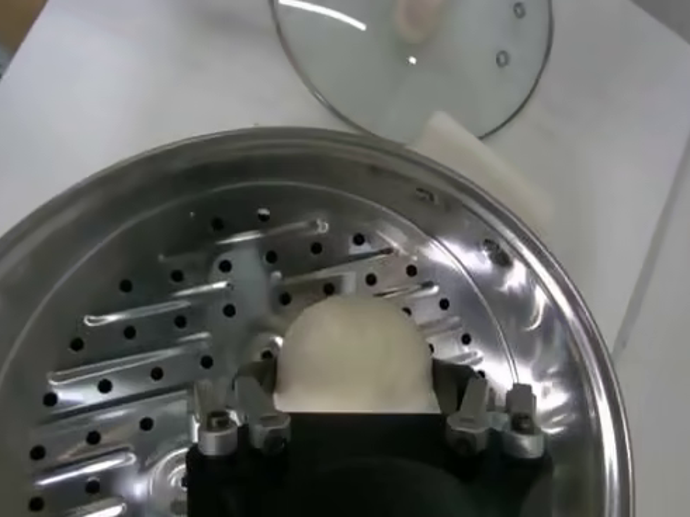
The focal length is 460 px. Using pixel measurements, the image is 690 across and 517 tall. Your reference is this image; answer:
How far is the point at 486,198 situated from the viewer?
0.195 metres

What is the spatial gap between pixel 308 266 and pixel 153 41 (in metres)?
0.261

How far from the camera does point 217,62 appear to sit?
0.382 metres

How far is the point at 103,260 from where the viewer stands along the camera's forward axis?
21.8 centimetres

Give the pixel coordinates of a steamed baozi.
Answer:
(353, 358)

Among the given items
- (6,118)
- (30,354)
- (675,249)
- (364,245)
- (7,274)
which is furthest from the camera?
(675,249)

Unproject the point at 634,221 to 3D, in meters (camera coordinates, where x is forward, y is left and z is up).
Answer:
(0.482, -0.300, 0.039)

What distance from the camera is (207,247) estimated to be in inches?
9.26

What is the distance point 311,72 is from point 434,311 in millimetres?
249

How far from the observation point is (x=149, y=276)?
0.227 meters

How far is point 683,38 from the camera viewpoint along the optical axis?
1.761ft

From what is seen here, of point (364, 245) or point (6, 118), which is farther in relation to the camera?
point (6, 118)

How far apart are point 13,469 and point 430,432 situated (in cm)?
19.1

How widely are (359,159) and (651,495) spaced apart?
47.2cm

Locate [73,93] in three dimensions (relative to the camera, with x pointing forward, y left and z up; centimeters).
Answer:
(35.7, 21.6, 13.1)

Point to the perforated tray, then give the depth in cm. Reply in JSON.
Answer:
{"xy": [146, 351], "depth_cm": 22.5}

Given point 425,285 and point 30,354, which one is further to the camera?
point 425,285

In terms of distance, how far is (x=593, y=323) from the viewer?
0.206 meters

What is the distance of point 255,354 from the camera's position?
23.7cm
